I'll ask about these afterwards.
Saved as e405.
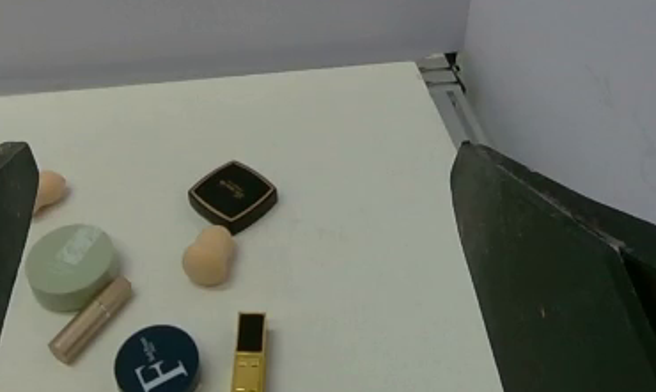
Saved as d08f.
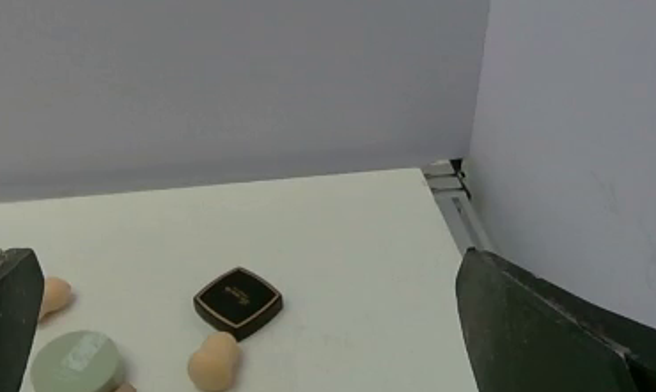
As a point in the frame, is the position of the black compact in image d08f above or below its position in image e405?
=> below
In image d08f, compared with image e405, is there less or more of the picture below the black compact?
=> less
